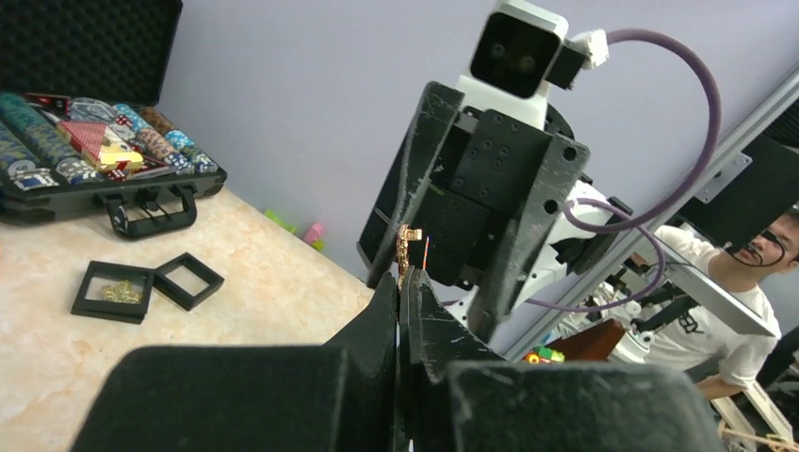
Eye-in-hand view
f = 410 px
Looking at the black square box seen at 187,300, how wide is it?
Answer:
7.7 centimetres
